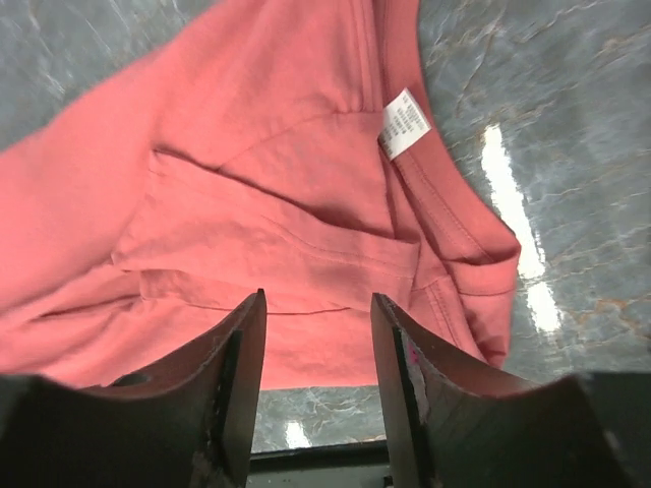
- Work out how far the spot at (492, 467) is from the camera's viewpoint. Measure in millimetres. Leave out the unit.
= 52
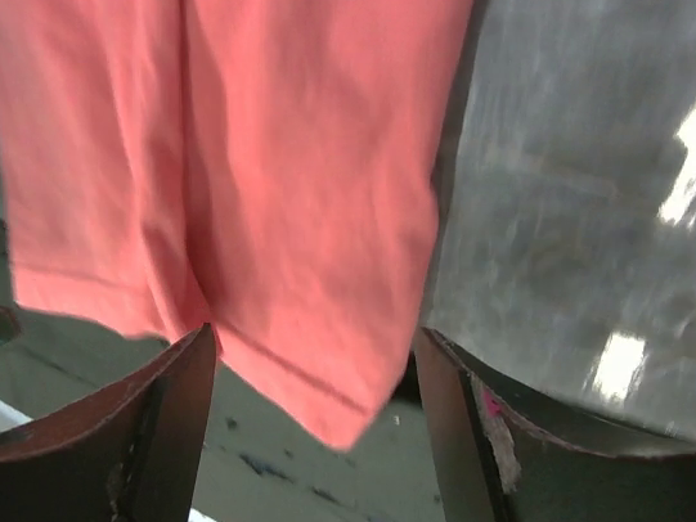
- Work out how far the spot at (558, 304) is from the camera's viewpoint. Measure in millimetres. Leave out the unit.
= 154
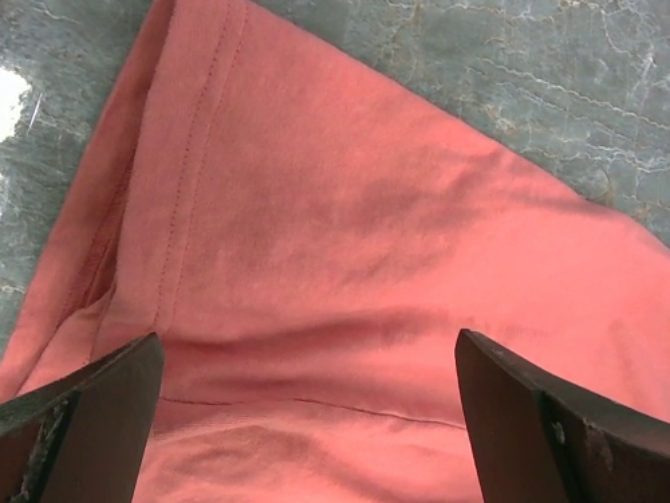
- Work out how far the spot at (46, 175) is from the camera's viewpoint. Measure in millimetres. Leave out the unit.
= 166
